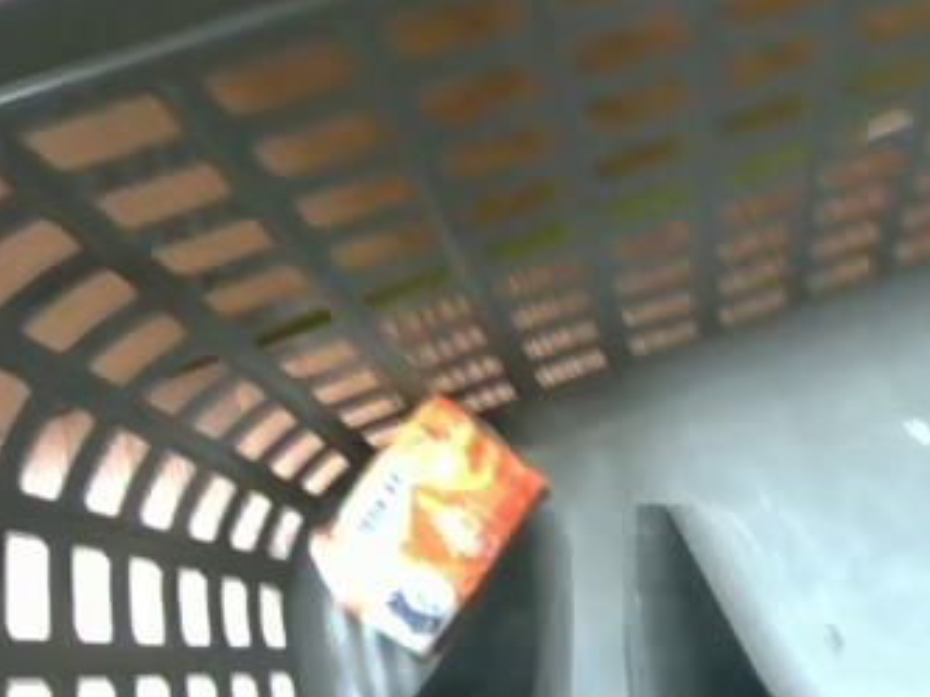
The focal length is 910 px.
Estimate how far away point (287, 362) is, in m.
0.269
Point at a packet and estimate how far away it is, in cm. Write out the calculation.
Location: (446, 488)
Opposite edges: (354, 614), (495, 436)
Span in the image = √((495 − 354)² + (614 − 436)²) = 227 px
Real span ≈ 7.5 cm
Distance = focal length × real span ÷ span in the image = 910 × 7.5 ÷ 227 = 30.1 cm
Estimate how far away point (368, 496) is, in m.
0.306
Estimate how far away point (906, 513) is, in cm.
32.9
